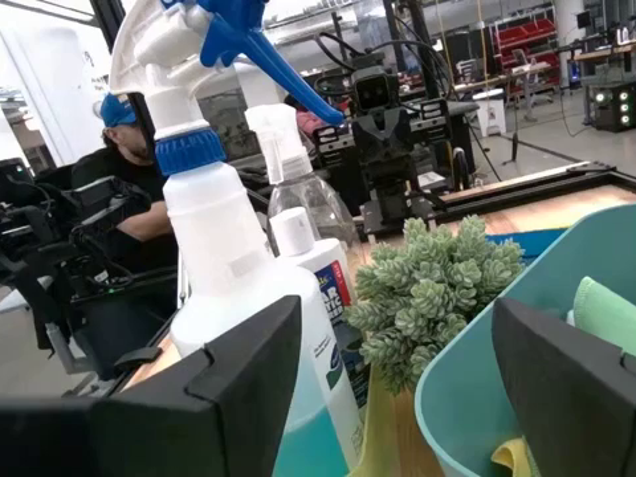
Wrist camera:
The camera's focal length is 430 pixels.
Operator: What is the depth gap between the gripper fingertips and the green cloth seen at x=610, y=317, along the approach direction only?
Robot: 11 cm
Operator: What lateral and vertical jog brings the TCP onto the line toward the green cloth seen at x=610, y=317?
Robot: right by 12 cm; down by 6 cm
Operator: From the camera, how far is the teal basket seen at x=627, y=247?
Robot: 32 cm
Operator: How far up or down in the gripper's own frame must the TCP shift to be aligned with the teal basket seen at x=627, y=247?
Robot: down by 6 cm
